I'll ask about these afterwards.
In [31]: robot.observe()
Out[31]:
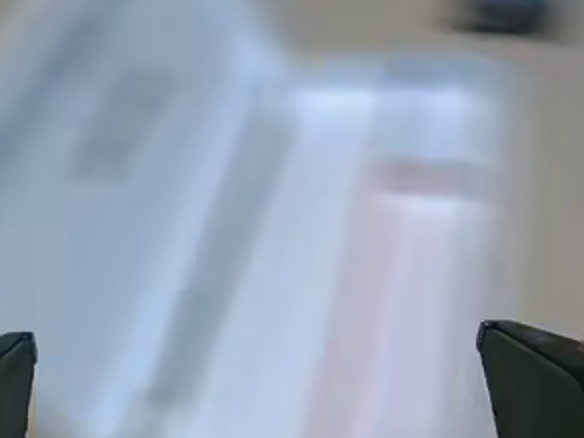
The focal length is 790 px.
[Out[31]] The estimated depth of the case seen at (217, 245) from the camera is 11.1 inches.
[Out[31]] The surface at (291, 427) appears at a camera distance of 8.7 inches.
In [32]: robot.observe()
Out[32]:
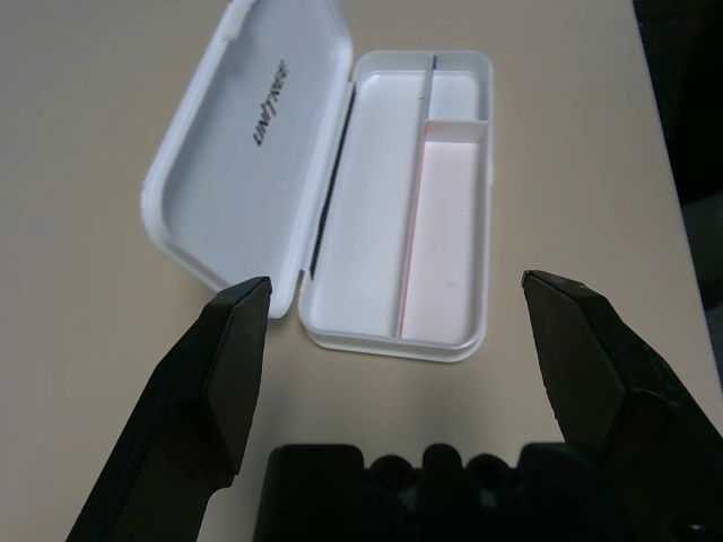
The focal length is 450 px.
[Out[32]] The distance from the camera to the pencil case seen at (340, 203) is 9.5 inches.
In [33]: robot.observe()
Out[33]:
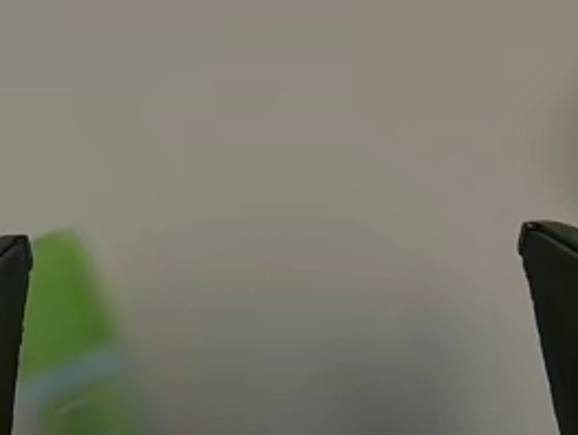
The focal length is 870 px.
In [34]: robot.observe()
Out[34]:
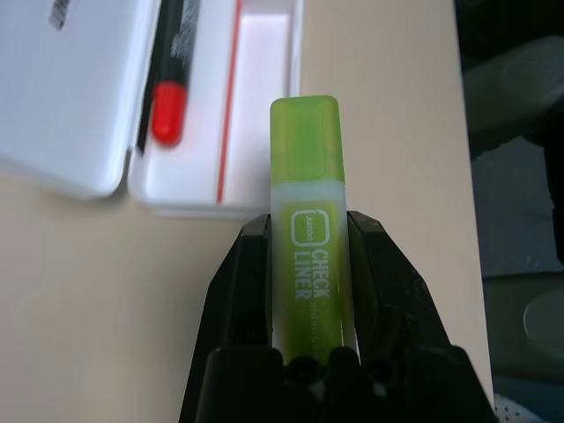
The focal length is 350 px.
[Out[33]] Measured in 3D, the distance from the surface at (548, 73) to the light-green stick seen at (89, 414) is 5.8 inches.
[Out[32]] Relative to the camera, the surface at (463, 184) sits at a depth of 9.6 inches.
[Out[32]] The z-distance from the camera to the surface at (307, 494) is 2.4 inches.
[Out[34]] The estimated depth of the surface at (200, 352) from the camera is 2.7 inches.
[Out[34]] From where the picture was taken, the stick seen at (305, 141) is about 4.4 inches away.
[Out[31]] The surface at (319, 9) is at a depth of 15.7 inches.
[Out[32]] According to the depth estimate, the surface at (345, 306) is 8.3 inches from the camera.
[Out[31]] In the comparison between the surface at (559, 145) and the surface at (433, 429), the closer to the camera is the surface at (433, 429).
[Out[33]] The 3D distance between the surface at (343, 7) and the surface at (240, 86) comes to 1.6 inches.
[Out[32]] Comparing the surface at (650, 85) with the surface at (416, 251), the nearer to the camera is the surface at (416, 251).
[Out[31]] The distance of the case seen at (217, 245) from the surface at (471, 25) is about 6.6 inches.
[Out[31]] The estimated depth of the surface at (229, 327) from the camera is 9.9 inches.
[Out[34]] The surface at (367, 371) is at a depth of 2.4 inches.
